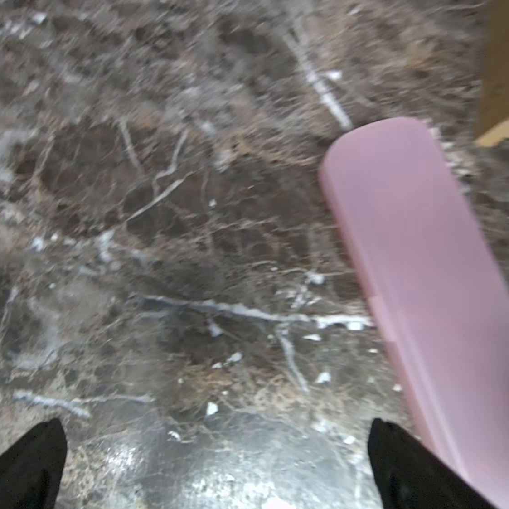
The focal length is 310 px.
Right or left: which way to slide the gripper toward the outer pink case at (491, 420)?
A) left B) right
B
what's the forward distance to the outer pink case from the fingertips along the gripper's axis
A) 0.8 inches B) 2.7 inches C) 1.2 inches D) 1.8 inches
D
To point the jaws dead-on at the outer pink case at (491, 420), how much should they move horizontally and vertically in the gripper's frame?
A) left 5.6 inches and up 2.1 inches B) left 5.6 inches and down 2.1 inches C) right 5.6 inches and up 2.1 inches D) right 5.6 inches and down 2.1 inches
D
